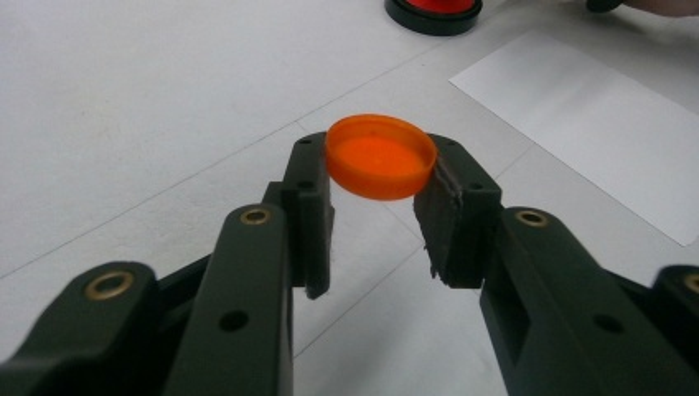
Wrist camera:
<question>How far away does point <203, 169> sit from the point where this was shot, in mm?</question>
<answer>It's roughly 167 mm from the lens.</answer>
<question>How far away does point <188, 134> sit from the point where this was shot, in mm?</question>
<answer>It's roughly 178 mm from the lens.</answer>
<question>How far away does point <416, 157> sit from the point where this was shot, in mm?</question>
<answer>It's roughly 102 mm from the lens.</answer>
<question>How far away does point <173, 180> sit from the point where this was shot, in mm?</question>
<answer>It's roughly 162 mm from the lens.</answer>
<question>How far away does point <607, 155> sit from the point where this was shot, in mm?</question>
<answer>It's roughly 197 mm from the lens.</answer>
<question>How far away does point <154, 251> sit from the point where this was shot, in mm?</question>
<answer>It's roughly 143 mm from the lens.</answer>
